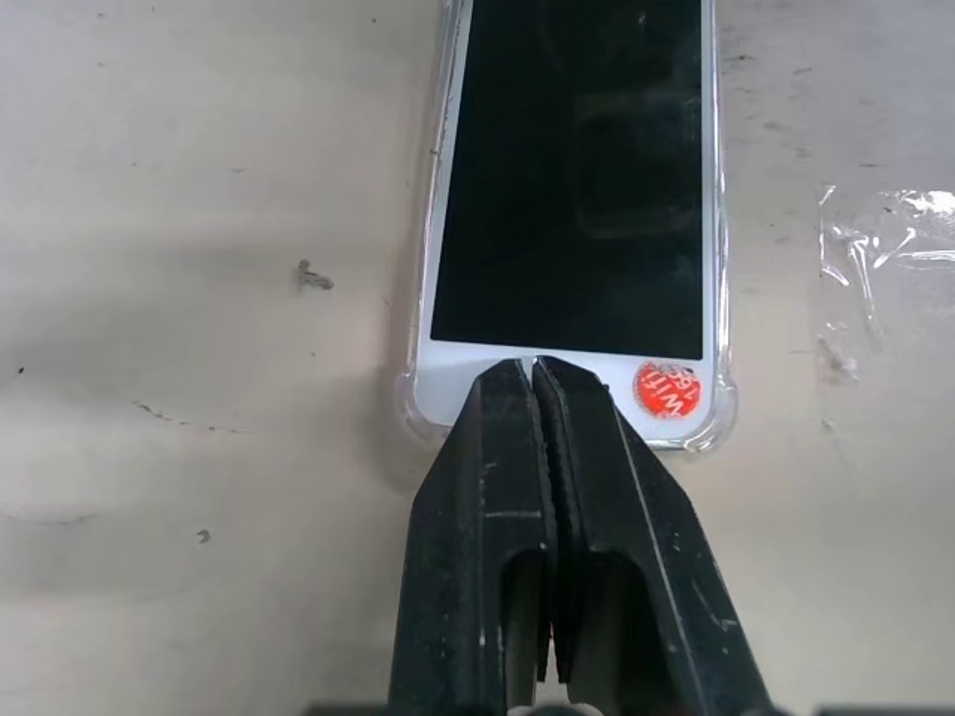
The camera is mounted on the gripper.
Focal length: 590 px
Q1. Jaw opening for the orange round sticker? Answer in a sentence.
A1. Side to side, the width of the orange round sticker is about 1.4 centimetres.

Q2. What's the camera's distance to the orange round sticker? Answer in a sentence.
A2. The distance from the camera to the orange round sticker is 11.1 centimetres.

